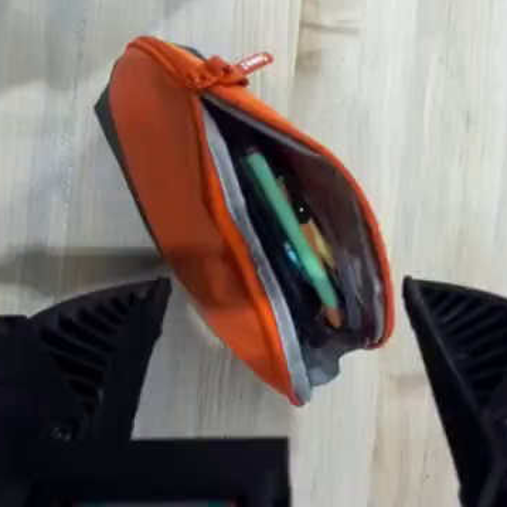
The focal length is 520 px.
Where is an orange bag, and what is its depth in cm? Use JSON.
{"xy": [177, 104], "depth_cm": 25.8}
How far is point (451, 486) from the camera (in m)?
0.417
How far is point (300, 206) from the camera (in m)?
0.318
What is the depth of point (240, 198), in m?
0.266
